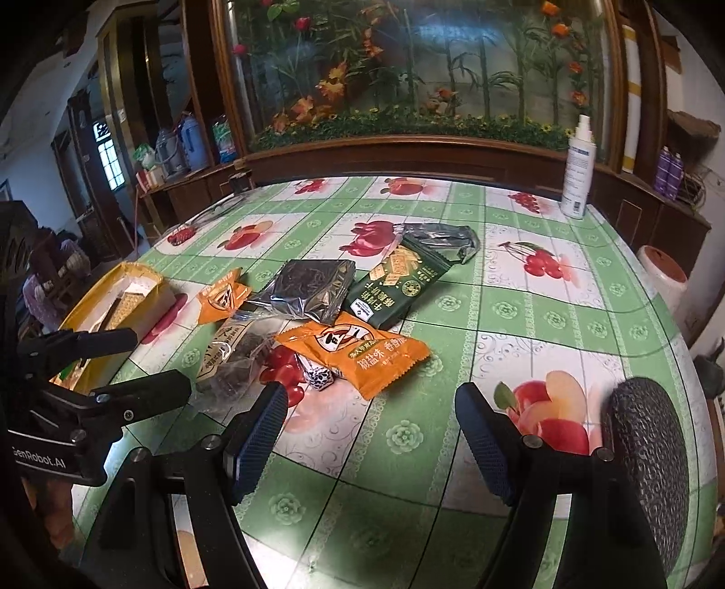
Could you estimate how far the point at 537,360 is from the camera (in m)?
0.180

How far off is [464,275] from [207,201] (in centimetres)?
152.6

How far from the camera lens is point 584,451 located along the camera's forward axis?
0.123 meters

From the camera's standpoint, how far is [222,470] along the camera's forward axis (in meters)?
0.063

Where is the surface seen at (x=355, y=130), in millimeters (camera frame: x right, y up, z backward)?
(-60, 796, -1038)

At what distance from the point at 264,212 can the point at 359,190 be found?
0.175 m

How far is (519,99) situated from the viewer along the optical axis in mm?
762

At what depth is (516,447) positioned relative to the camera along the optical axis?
2.70 inches

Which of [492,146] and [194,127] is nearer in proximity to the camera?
[492,146]

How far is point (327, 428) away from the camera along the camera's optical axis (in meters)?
0.165

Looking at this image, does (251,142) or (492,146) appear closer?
(492,146)

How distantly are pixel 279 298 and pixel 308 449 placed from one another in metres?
0.120

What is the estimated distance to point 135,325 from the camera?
0.230 meters

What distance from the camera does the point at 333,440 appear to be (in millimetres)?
158

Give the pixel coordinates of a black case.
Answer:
[648, 461]

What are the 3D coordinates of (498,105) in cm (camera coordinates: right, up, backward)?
(52.3, 83.9, -81.0)

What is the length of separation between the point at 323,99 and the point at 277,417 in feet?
4.291

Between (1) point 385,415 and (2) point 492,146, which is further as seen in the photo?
(2) point 492,146
